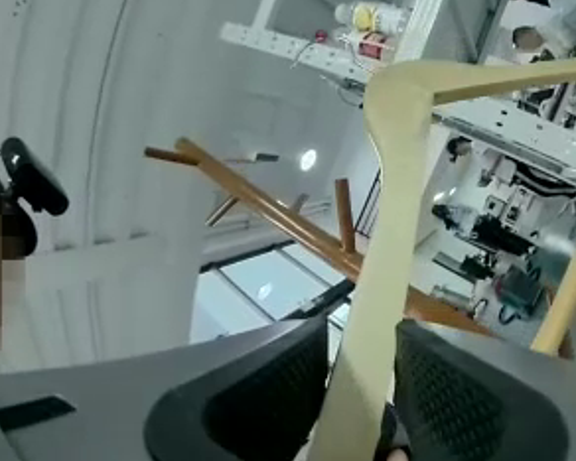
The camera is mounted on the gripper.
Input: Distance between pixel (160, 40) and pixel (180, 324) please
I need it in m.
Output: 2.06
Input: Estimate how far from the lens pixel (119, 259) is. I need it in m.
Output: 1.84
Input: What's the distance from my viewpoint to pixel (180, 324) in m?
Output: 2.50
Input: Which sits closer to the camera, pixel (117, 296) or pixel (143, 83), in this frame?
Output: pixel (143, 83)
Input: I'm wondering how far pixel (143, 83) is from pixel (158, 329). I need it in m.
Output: 1.82
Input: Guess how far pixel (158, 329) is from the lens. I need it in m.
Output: 2.40
